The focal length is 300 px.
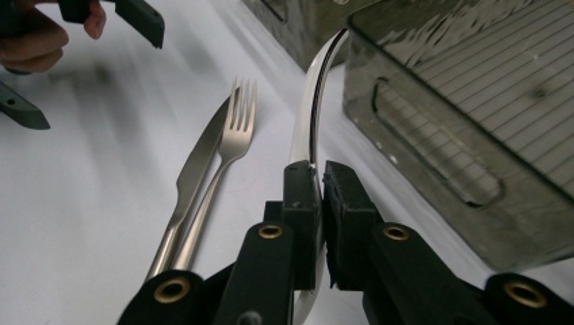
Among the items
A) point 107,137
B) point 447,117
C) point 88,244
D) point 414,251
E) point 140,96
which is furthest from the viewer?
point 140,96

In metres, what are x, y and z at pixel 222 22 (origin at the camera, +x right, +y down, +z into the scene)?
(-0.066, -0.145, 0.302)

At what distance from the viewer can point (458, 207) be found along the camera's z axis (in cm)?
15.8

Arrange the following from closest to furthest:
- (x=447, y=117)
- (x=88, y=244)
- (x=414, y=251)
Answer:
(x=414, y=251) → (x=447, y=117) → (x=88, y=244)

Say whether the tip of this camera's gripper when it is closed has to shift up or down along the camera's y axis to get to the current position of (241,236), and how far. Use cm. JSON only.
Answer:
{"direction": "down", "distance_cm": 4.0}

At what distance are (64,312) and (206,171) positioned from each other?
0.12 m

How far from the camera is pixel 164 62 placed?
0.28m

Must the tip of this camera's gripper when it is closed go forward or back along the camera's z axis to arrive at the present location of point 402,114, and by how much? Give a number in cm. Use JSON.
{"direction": "forward", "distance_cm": 4.8}

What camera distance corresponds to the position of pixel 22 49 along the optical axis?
0.718ft

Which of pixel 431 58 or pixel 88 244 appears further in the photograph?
pixel 431 58

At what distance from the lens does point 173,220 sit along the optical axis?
0.19 metres

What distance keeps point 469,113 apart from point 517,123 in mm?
32

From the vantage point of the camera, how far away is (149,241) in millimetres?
190

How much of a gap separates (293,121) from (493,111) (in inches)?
5.76

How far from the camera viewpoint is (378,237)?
0.205 ft

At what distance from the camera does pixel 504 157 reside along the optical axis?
0.373 ft

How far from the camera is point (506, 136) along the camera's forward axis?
0.659 feet

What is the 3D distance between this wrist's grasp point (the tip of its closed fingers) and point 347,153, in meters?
0.10

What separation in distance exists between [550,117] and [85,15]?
0.33 m

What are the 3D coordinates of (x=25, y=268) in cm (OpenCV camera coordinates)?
(-17.0, 6.9, 19.1)

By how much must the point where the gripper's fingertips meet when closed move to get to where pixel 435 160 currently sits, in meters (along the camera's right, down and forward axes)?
(0.071, -0.008, 0.045)

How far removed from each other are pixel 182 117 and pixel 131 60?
0.331 ft

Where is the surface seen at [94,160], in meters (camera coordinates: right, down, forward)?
(-0.151, -0.002, 0.229)

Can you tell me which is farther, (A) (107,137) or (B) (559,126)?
(A) (107,137)

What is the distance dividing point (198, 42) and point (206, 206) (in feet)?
0.58

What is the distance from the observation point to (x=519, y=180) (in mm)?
114
